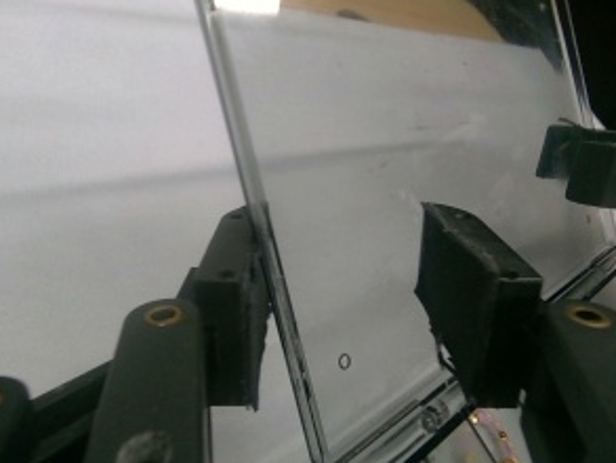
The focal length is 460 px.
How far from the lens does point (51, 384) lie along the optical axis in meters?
0.11

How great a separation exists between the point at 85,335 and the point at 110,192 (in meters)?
0.05

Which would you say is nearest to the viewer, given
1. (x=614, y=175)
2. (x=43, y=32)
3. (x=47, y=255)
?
(x=47, y=255)

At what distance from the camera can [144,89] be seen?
0.569 ft

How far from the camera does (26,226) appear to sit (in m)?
0.12

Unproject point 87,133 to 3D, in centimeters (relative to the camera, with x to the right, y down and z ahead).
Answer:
(-7.4, -3.3, 15.0)

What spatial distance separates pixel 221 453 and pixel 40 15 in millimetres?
165

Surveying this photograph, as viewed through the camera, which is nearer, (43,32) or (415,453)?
(415,453)

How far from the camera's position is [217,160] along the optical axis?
17.3 cm

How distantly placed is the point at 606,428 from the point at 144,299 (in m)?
0.11

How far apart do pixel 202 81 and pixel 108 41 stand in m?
0.04

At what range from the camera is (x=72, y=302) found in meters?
0.12

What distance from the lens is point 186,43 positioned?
0.20m

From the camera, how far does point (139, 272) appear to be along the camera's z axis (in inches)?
5.27

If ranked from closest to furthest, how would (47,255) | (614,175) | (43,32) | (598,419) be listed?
(598,419) → (47,255) → (43,32) → (614,175)

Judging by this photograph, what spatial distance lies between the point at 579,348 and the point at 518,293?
0.01 m

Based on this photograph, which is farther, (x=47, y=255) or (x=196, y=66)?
(x=196, y=66)

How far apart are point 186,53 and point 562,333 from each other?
183 mm

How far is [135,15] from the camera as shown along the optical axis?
193 millimetres

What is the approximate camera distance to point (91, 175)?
0.14 m

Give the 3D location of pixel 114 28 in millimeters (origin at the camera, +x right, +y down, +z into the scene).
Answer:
(-78, -82, 183)

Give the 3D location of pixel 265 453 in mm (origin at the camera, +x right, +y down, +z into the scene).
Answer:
(-12, 61, 124)

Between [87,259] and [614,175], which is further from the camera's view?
[614,175]
